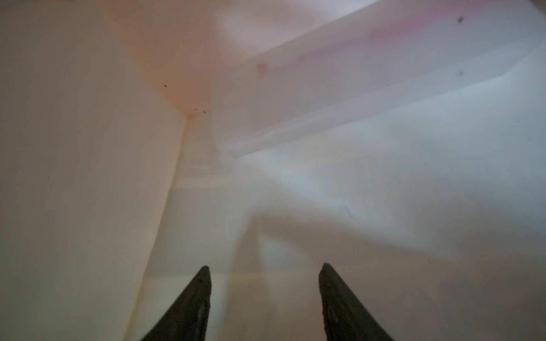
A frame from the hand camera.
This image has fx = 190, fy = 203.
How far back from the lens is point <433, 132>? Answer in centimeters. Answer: The camera is 11.8cm from point <433, 132>.
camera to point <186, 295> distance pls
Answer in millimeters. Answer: Somewhere near 72mm.
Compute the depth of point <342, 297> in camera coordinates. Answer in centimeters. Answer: Depth: 7.2cm.
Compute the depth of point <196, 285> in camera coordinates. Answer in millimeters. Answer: Looks like 78mm.
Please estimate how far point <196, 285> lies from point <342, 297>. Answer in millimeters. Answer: My estimate is 57mm.
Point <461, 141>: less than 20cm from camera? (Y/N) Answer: Y.
